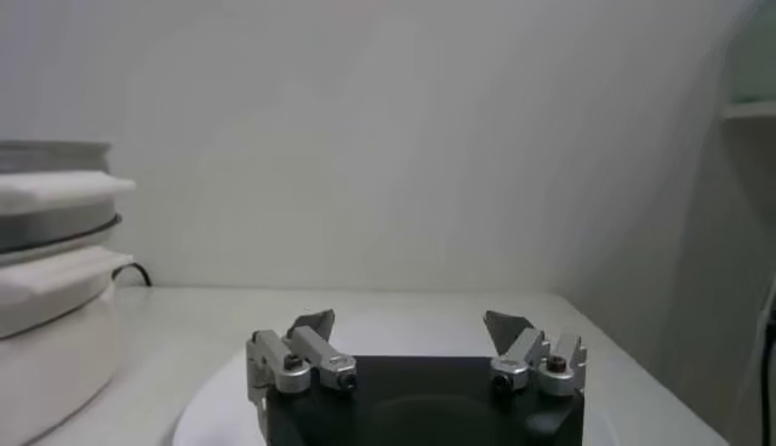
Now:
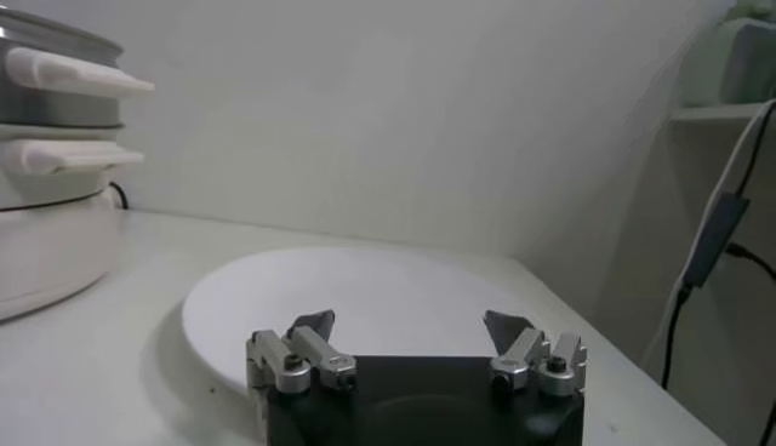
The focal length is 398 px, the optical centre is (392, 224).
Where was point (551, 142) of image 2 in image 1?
[582, 162]
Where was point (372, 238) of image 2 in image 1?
[399, 287]
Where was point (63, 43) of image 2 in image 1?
[32, 159]
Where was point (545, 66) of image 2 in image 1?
[564, 82]
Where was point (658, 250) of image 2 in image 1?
[728, 265]
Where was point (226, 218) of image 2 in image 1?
[246, 284]
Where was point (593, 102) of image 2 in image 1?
[625, 112]
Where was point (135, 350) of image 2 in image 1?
out of view
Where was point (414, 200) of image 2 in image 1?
[438, 243]
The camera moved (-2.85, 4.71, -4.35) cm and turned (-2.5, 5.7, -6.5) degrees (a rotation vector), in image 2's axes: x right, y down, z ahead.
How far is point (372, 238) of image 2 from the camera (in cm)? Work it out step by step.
Match in image 1: (399, 287)
Lens distortion: small
With the camera's turn undone = (399, 287) rotated by (2.5, -5.7, 6.5) degrees = (353, 268)
Disparity in y = 268 - 238 = 30 px
Pixels from centre = 268 - 224 = 44 px
Depth = (focal length * move down - pixels from centre * move ahead) / disparity = (398 * 4.71 - 44 * (-4.35)) / 30 = (1874.58 - (-191.4)) / 30 = 2065.98 / 30 = 68.9 cm
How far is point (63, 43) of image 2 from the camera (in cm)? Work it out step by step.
Match in image 1: (32, 159)
Lens distortion: small
With the camera's turn undone = (32, 159) rotated by (2.5, -5.7, 6.5) degrees = (-40, 86)
Disparity in x = -40 - 63 = -103 px
Pixels from centre = -40 - 392 = -432 px
Depth = (focal length * move right - pixels from centre * move ahead) / disparity = (398 * (-2.85) - (-432) * (-4.35)) / (-103) = (-1134.3 - 1879.2) / (-103) = -3013.5 / (-103) = 29.3 cm
